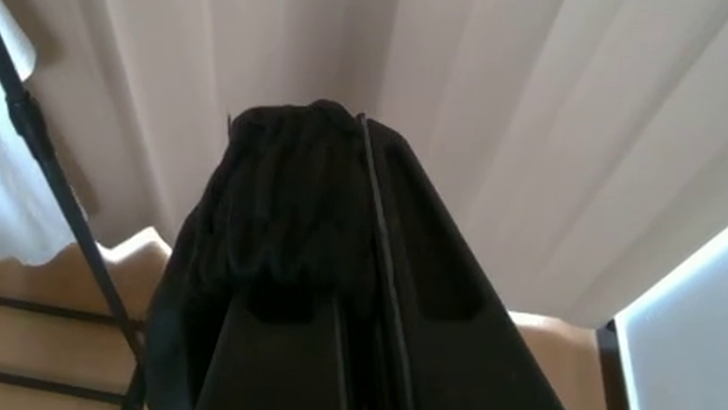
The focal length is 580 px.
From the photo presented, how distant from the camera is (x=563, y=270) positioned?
1259mm

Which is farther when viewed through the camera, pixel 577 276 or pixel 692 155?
pixel 577 276

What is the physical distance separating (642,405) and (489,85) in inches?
32.74

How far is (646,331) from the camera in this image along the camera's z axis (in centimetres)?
131.2

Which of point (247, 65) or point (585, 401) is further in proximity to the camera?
point (585, 401)

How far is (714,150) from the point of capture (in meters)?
0.92

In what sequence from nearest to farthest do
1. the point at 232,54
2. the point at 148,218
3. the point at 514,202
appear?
the point at 232,54, the point at 514,202, the point at 148,218

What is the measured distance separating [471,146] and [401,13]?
0.937ft

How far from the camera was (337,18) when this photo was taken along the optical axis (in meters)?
0.78

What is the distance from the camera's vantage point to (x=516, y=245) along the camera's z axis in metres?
1.20

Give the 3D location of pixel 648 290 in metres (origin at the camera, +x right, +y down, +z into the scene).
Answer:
(0.576, 0.172, 1.283)

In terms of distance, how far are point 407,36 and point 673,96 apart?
0.37m

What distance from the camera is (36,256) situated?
994 millimetres

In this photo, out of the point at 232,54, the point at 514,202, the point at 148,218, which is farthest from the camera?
the point at 148,218

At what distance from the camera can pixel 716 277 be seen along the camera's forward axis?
1.12 meters

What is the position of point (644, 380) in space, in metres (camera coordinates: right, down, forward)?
(0.572, 0.358, 1.302)

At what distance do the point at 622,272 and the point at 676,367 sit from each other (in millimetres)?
196

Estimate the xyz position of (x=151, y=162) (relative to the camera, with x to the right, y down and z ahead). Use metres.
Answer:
(-0.380, -0.075, 1.017)

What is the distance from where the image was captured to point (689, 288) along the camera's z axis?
3.904ft

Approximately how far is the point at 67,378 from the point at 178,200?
469 millimetres

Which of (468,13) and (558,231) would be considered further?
(558,231)

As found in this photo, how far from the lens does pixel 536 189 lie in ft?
3.41

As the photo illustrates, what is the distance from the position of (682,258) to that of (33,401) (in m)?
1.31
